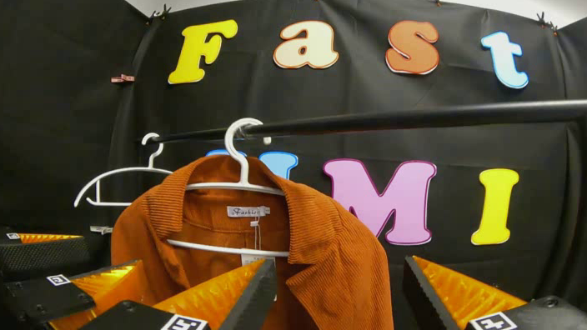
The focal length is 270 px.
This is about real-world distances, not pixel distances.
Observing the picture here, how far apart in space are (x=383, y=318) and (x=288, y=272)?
0.177 m

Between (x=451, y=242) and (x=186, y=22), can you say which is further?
(x=186, y=22)

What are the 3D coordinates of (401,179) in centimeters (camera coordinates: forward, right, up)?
(75.0, 32.0, -5.4)

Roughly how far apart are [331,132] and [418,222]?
62.3 centimetres

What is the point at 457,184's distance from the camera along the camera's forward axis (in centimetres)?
71.6

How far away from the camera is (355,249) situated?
33.3 centimetres

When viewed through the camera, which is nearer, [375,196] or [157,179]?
[375,196]

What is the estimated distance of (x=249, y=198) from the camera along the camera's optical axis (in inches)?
13.73

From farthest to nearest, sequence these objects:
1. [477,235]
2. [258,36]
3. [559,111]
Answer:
[258,36]
[477,235]
[559,111]

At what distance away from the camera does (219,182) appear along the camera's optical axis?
355mm

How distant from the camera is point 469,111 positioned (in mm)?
166

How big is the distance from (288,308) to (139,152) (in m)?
0.947

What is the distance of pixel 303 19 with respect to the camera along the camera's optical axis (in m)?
0.907

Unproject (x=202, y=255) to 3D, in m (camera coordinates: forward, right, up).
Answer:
(0.338, -0.130, -0.142)

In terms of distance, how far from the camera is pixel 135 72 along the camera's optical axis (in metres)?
1.005

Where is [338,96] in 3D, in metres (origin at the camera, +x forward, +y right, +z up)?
(0.840, 0.146, 0.256)

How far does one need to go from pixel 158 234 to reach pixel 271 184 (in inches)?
6.33

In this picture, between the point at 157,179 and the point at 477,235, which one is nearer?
the point at 477,235

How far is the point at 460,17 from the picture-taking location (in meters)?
0.765

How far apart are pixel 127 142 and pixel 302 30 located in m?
0.876

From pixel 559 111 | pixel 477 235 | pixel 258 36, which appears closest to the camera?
pixel 559 111

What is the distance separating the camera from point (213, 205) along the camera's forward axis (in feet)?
1.146

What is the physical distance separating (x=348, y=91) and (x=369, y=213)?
1.485 ft
